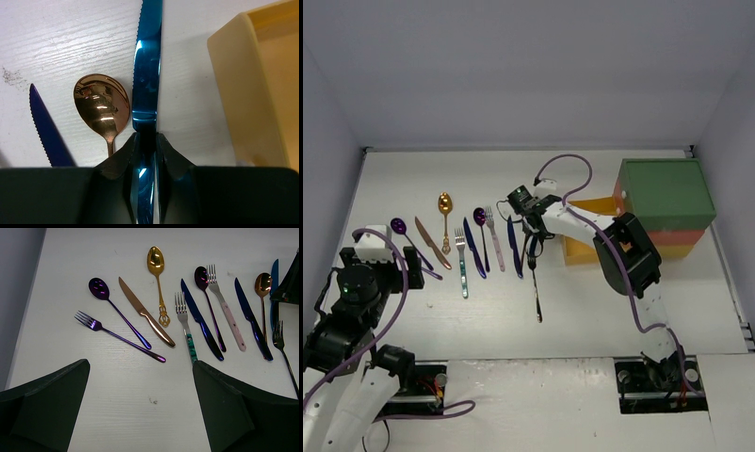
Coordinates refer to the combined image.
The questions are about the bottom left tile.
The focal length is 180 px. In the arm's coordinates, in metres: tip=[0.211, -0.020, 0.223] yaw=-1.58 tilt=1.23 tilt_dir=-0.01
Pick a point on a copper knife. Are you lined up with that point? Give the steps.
Copper knife: pixel (145, 311)
Spot straight below the gripper: (142, 390)
Error right in the picture ≈ 0.003 m
Error up in the picture ≈ 0.171 m
Picture right, in the arm's axes = (cos(yaw), sin(yaw)) = (cos(-1.58), sin(-1.58)) = (-0.009, -1.000)
Picture up, in the arm's axes = (-sin(yaw), cos(yaw)) = (1.000, -0.009)
Move = error right * picture right + error up * picture up = 0.003 * (-0.009, -1.000) + 0.171 * (1.000, -0.009) = (0.171, -0.005) m
Goal = tip + move = (0.211, -0.020) + (0.171, -0.005) = (0.382, -0.025) m
Length of the move = sqrt(0.171^2 + (-0.005)^2) = 0.171 m
Lined up (within 0.02 m)? 0.171 >= 0.02, so no
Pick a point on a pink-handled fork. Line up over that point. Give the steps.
Pink-handled fork: pixel (226, 311)
Spot straight below the gripper: (142, 390)
Error right in the picture ≈ 0.184 m
Error up in the picture ≈ 0.172 m
Picture right, in the arm's axes = (cos(yaw), sin(yaw)) = (cos(-1.58), sin(-1.58)) = (-0.009, -1.000)
Picture up, in the arm's axes = (-sin(yaw), cos(yaw)) = (1.000, -0.009)
Move = error right * picture right + error up * picture up = 0.184 * (-0.009, -1.000) + 0.172 * (1.000, -0.009) = (0.170, -0.186) m
Goal = tip + move = (0.211, -0.020) + (0.170, -0.186) = (0.381, -0.206) m
Length of the move = sqrt(0.170^2 + (-0.186)^2) = 0.252 m
Lined up already (within 0.02 m)? 0.252 >= 0.02, so no
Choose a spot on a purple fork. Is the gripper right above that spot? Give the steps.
Purple fork: pixel (119, 336)
Spot straight below the gripper: (142, 390)
Error right in the picture ≈ -0.051 m
Error up in the picture ≈ 0.112 m
Picture right, in the arm's axes = (cos(yaw), sin(yaw)) = (cos(-1.58), sin(-1.58)) = (-0.009, -1.000)
Picture up, in the arm's axes = (-sin(yaw), cos(yaw)) = (1.000, -0.009)
Move = error right * picture right + error up * picture up = -0.051 * (-0.009, -1.000) + 0.112 * (1.000, -0.009) = (0.112, 0.050) m
Goal = tip + move = (0.211, -0.020) + (0.112, 0.050) = (0.323, 0.030) m
Length of the move = sqrt(0.112^2 + 0.050^2) = 0.123 m
Lined up (within 0.02 m)? 0.123 >= 0.02, so no
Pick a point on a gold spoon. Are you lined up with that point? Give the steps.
Gold spoon: pixel (157, 279)
Spot straight below the gripper: (142, 390)
Error right in the picture ≈ 0.032 m
Error up in the picture ≈ 0.259 m
Picture right, in the arm's axes = (cos(yaw), sin(yaw)) = (cos(-1.58), sin(-1.58)) = (-0.009, -1.000)
Picture up, in the arm's axes = (-sin(yaw), cos(yaw)) = (1.000, -0.009)
Move = error right * picture right + error up * picture up = 0.032 * (-0.009, -1.000) + 0.259 * (1.000, -0.009) = (0.259, -0.034) m
Goal = tip + move = (0.211, -0.020) + (0.259, -0.034) = (0.470, -0.054) m
Length of the move = sqrt(0.259^2 + (-0.034)^2) = 0.261 m
Lined up (within 0.02 m)? 0.261 >= 0.02, so no
